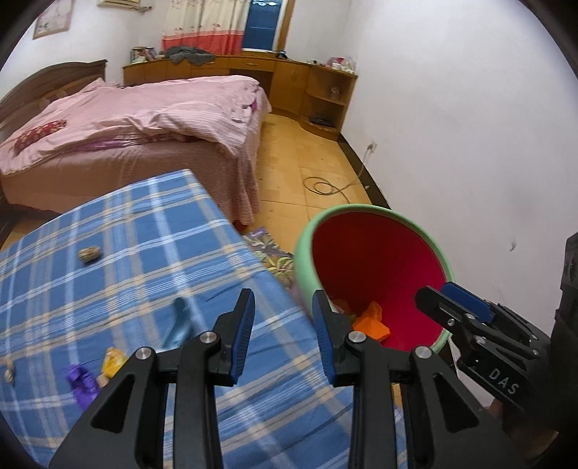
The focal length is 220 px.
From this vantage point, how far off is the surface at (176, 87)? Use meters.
1.272 meters

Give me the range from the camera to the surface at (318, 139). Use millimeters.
2192 millimeters

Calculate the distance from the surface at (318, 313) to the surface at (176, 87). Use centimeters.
189.6 centimeters

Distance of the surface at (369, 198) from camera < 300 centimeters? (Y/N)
Y

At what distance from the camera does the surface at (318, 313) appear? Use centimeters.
10.5 centimeters

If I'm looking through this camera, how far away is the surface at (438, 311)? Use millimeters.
119 millimeters

